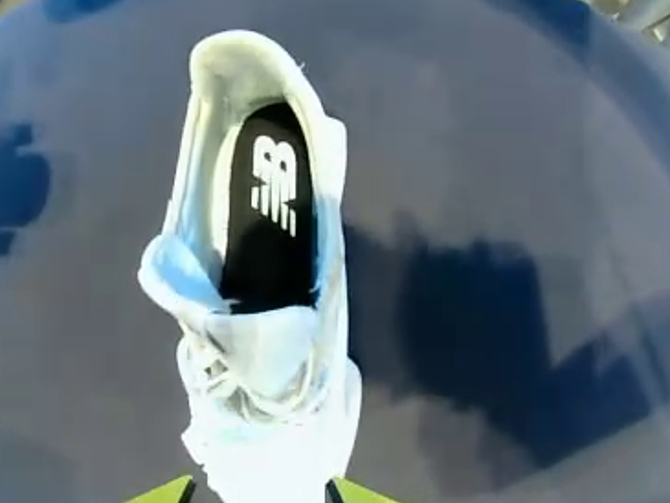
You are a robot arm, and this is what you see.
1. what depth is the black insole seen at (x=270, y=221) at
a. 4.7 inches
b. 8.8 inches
b
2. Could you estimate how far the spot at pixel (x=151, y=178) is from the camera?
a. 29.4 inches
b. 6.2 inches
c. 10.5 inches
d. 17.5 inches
c
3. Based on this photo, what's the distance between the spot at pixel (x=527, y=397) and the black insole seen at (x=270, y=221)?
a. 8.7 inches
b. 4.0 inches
a
